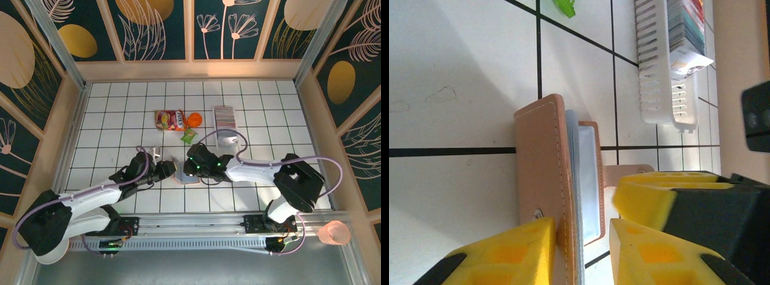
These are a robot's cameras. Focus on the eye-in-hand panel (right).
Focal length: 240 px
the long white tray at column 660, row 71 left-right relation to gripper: Right
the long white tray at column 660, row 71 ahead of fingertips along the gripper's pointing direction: 201mm
